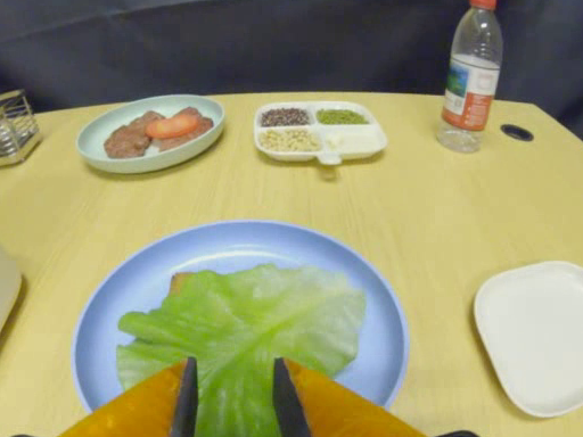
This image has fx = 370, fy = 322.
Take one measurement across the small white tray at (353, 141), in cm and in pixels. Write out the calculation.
Physical span ≈ 16.9 cm
Edge pixels: (253, 132), (383, 132)
Span in pixels = 383 − 253 = 130 px
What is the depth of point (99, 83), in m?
0.71
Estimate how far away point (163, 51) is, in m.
0.68
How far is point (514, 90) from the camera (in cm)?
66.3
